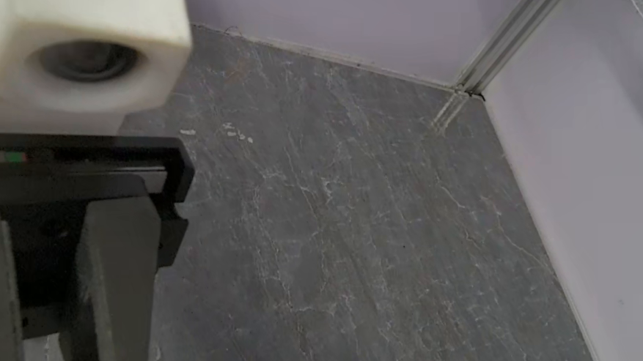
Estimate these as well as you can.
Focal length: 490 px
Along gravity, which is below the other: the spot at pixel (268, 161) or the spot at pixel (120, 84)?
It's the spot at pixel (268, 161).
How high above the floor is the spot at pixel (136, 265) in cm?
It's 26.4 centimeters up.
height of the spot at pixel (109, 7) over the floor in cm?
Its height is 33.8 centimeters.
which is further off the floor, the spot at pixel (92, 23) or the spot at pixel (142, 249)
The spot at pixel (92, 23) is higher.
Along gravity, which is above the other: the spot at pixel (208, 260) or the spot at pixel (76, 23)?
The spot at pixel (76, 23) is higher.
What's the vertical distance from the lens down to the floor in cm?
The camera is at 39.4 centimeters.
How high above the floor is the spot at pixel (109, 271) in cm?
Its height is 26.5 centimeters.
